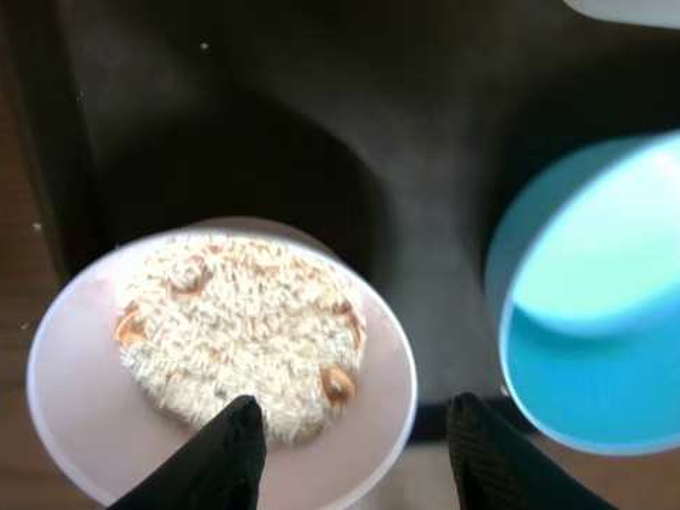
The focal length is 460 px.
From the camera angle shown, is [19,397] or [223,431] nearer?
[223,431]

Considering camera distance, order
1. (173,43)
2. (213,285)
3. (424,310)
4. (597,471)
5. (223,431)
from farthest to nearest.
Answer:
(597,471) > (424,310) > (213,285) > (173,43) > (223,431)

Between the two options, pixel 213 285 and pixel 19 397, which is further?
pixel 19 397

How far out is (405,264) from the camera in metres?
0.183

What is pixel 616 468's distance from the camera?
0.242 metres

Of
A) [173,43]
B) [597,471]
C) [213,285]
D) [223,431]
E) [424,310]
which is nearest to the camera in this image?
[223,431]

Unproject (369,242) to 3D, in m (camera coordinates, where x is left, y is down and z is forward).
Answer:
(-0.011, -0.005, 0.179)

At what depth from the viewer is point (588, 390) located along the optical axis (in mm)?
184

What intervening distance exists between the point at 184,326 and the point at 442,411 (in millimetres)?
123

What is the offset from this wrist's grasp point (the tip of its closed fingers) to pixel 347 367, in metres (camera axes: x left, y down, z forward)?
(-0.002, 0.010, 0.084)

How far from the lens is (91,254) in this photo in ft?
0.565

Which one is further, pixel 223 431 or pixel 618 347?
pixel 618 347

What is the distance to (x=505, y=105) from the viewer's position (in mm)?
163

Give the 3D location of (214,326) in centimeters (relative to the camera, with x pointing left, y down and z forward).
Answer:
(4.7, 2.7, 17.5)

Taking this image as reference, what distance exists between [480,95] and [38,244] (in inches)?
6.61

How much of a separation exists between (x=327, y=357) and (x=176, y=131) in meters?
0.099

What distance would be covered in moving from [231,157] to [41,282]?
0.087 meters

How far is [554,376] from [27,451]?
229mm

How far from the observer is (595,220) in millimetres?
181

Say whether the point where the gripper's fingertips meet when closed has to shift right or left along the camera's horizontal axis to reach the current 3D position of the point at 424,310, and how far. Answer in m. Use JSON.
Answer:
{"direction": "right", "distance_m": 0.034}

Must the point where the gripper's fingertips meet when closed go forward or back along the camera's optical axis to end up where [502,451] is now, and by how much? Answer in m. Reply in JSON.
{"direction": "back", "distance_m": 0.029}

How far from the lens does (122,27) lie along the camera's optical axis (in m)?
0.144

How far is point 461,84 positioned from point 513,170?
39mm

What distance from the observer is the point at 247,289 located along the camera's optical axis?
0.171 m

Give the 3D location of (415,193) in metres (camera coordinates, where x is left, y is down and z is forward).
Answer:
(-0.029, -0.023, 0.173)

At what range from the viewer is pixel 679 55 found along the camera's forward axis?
0.160 meters

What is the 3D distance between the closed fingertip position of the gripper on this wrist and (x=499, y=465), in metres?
0.037
